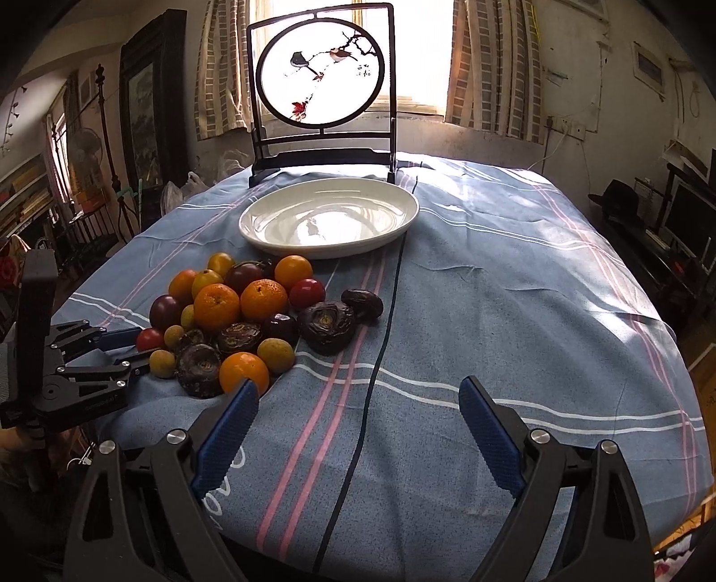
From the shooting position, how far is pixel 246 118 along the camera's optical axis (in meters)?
1.14

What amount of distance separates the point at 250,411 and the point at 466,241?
0.34 m

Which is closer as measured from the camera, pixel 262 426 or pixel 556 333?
pixel 262 426

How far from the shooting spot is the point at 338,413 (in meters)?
0.17

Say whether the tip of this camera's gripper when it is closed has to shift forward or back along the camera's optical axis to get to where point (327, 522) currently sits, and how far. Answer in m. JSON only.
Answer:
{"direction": "back", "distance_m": 0.020}

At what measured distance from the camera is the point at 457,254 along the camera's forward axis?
30.3cm

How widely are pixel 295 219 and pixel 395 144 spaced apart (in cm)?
33.1

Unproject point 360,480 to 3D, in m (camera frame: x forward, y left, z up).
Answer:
(0.129, 0.000, -0.096)

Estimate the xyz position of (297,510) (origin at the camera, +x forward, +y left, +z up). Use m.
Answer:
(0.115, 0.033, -0.110)

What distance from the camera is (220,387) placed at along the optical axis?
17.9cm

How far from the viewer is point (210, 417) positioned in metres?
0.08

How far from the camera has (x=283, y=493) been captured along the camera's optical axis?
0.404ft

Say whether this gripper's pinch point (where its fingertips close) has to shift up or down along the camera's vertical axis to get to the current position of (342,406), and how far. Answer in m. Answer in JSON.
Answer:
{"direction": "down", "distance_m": 0.031}

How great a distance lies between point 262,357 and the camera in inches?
7.53

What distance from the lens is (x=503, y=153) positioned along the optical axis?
101.3 centimetres

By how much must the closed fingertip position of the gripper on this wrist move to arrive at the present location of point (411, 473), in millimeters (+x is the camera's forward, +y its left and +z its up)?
(1, -28, -57)

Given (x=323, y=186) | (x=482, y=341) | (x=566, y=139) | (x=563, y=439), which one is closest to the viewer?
(x=563, y=439)

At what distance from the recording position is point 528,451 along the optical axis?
63mm

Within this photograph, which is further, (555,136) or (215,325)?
(555,136)

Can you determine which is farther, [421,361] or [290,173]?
[290,173]

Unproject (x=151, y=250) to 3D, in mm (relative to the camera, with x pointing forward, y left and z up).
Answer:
(378, 368, 95)

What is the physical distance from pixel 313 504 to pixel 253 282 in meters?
0.19

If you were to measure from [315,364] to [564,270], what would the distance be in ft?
1.09

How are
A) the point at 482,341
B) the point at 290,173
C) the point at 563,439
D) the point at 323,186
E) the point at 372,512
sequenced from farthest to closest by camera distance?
the point at 290,173, the point at 323,186, the point at 482,341, the point at 563,439, the point at 372,512

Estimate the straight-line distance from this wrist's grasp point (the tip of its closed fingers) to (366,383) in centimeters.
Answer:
5.5

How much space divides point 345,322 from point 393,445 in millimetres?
102

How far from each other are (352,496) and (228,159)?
1.47 metres
